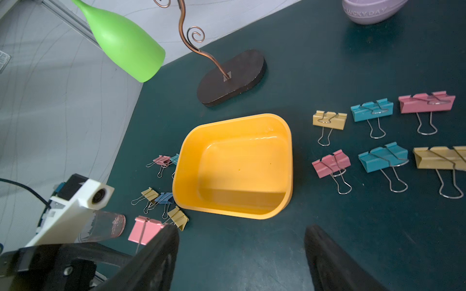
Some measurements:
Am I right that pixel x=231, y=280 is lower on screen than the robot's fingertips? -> Yes
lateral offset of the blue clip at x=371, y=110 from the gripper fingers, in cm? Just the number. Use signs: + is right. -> 22.1
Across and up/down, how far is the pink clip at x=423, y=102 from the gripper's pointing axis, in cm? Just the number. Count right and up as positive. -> (28.0, 2.9)
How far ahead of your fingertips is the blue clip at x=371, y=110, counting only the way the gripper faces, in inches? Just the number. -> 8.0
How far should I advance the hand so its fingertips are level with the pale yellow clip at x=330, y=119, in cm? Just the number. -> 21.9
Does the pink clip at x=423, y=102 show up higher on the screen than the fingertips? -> Yes
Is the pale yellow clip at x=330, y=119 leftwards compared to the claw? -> No
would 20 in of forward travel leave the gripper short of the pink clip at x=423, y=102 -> No
